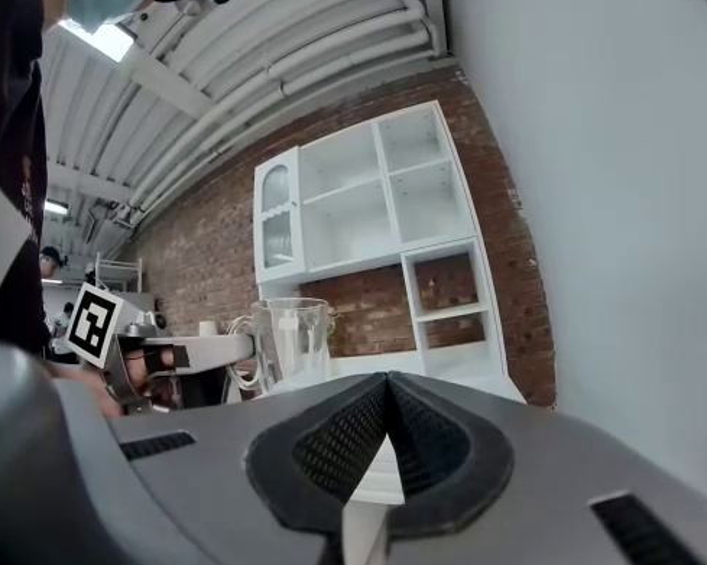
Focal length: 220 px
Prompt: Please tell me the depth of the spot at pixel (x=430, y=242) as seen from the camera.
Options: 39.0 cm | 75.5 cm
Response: 75.5 cm

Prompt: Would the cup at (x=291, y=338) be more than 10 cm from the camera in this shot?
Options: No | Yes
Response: Yes

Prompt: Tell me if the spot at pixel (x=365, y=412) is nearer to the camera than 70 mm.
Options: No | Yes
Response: No

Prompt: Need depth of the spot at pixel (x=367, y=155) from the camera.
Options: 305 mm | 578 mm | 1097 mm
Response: 1097 mm

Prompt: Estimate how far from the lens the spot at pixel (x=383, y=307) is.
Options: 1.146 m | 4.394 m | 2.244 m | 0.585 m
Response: 1.146 m

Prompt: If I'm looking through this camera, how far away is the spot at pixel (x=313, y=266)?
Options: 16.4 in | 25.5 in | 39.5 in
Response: 39.5 in

